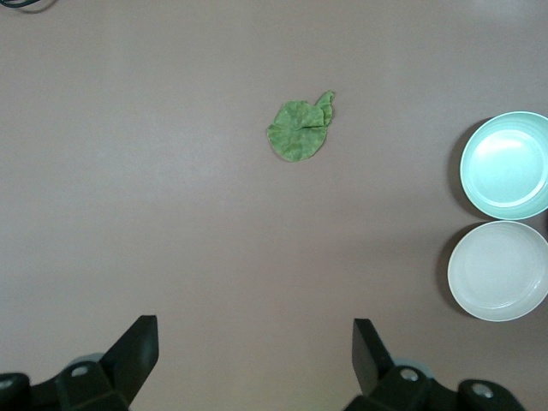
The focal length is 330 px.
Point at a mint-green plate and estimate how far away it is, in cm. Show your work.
Pixel: (505, 156)
Opposite edges: (503, 114), (503, 218)
Apparent size = 218 − 114 = 104 px
Real size ≈ 19.3 cm
Depth = focal length × real size / apparent size = 330 × 19.3 / 104 = 61.2 cm
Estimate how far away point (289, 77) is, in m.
0.631
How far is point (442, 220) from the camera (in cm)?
64.6
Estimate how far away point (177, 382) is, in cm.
70.9
